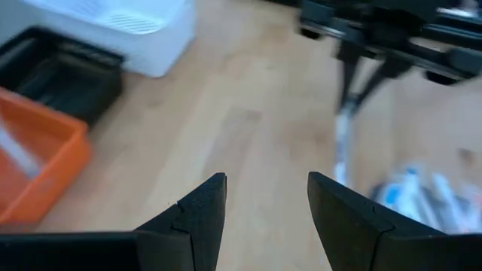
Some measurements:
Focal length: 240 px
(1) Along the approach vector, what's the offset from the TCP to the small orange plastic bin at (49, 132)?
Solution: 178 millimetres.
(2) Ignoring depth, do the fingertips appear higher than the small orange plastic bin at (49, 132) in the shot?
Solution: No.
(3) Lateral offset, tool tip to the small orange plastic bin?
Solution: Left: 244 millimetres.
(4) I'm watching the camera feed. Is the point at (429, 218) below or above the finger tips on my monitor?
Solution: Below.
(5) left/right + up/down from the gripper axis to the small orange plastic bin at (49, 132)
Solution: Left: 244 millimetres, down: 38 millimetres.
